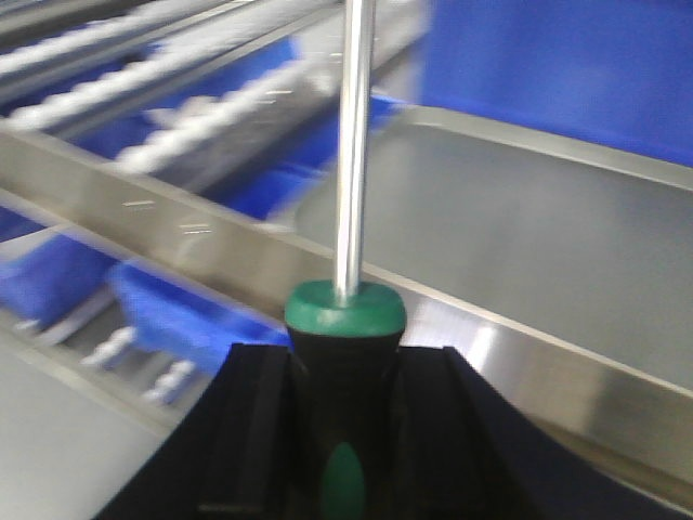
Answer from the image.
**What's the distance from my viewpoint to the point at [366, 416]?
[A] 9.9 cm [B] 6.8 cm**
A

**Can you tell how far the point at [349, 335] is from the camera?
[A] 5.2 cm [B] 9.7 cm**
B

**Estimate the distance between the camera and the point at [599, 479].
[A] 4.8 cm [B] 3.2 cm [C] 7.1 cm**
C

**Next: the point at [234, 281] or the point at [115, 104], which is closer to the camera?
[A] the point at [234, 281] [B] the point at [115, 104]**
A

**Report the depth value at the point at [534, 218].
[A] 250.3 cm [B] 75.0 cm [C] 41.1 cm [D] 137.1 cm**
C

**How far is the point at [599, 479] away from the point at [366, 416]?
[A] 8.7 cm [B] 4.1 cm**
B

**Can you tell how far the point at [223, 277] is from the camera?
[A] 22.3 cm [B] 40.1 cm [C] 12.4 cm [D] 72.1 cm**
B

